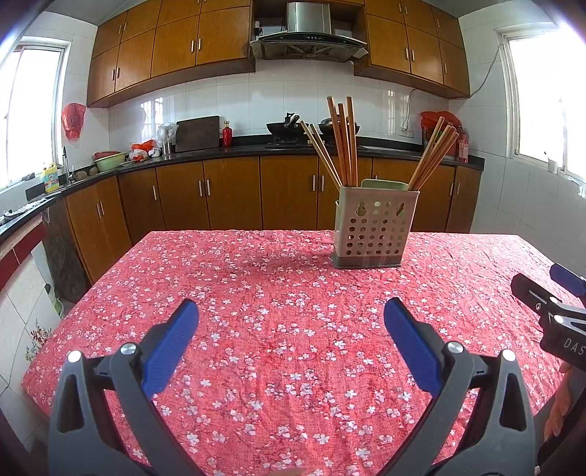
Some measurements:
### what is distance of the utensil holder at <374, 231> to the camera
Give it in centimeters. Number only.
35.4

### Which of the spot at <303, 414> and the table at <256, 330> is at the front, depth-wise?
spot at <303, 414>

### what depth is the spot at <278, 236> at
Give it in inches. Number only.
19.5

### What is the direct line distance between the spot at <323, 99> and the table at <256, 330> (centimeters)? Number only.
201.1

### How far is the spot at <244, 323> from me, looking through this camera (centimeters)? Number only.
26.8

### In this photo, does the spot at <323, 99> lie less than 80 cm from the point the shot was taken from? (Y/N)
N

